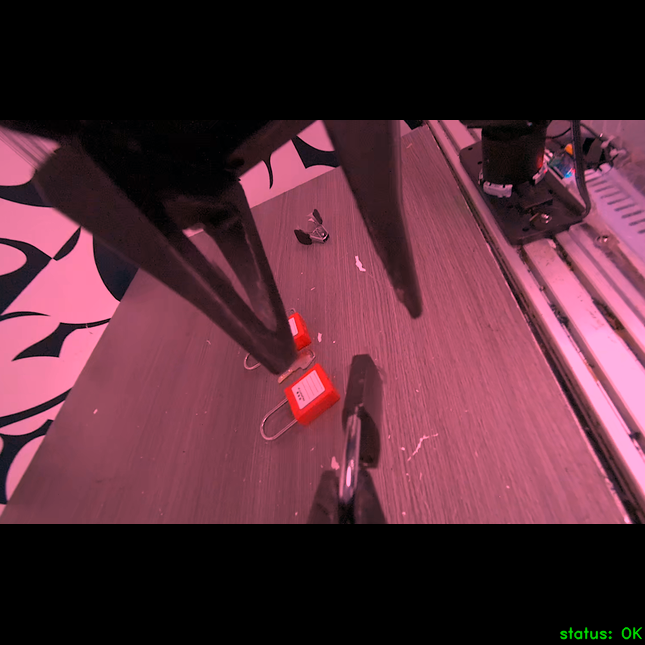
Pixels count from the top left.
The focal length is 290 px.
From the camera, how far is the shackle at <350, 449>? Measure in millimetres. 87
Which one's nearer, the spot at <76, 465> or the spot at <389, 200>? spot at <389, 200>
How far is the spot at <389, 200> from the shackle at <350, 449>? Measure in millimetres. 67
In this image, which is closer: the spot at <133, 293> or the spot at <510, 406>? spot at <510, 406>
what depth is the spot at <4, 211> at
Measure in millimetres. 570
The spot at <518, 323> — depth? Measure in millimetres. 251
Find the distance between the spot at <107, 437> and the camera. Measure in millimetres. 429
